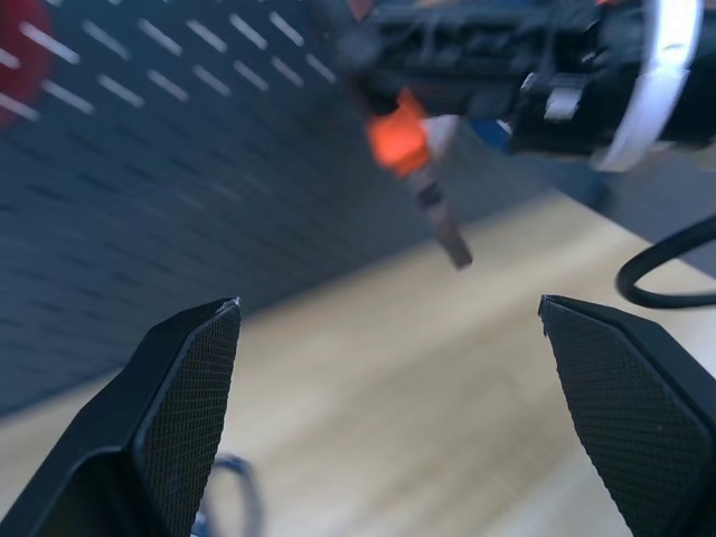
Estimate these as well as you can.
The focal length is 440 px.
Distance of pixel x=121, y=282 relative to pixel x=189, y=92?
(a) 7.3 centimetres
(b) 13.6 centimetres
b
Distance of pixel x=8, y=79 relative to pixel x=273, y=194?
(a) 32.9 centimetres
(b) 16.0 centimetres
b
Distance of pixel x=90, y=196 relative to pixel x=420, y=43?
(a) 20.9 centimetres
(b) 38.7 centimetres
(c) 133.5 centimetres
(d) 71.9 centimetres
a
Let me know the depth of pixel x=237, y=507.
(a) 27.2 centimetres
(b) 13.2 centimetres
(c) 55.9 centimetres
a
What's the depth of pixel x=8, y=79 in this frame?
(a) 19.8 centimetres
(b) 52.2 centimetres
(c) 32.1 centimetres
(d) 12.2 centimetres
a
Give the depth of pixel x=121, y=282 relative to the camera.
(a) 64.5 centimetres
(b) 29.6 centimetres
b
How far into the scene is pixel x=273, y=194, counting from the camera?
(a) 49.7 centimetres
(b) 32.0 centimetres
b
